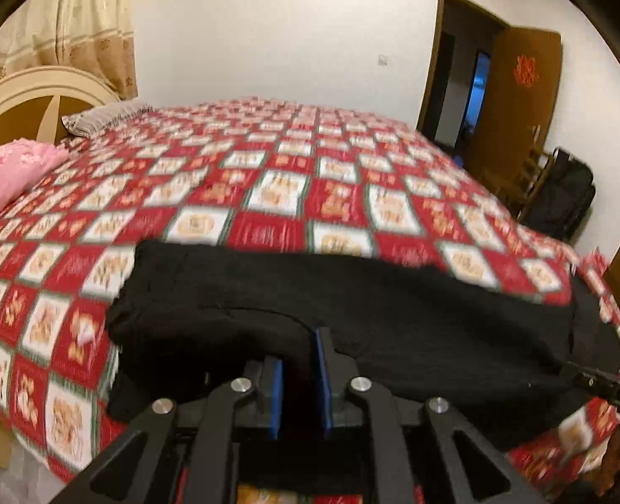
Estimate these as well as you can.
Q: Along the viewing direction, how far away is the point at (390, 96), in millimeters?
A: approx. 1911 mm
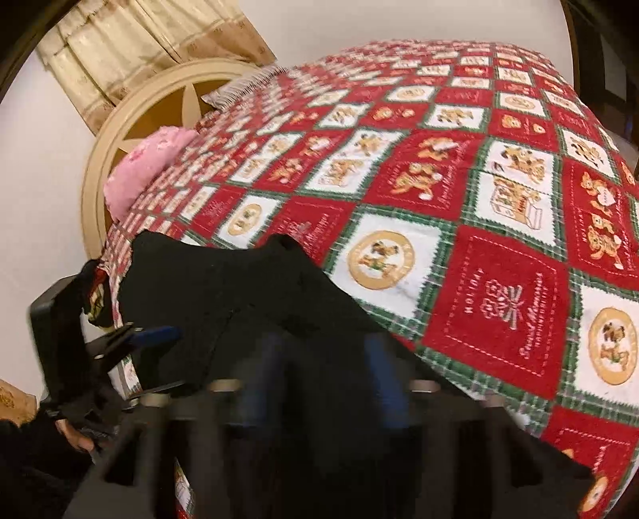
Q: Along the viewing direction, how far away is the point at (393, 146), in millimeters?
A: approx. 254 mm
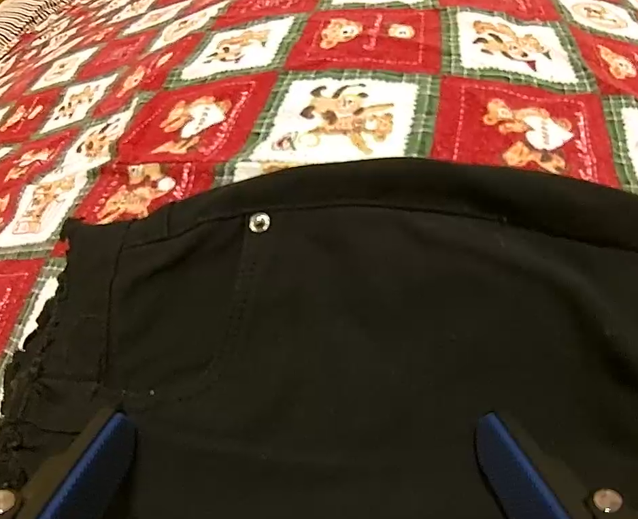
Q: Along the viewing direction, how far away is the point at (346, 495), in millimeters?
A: approx. 97 mm
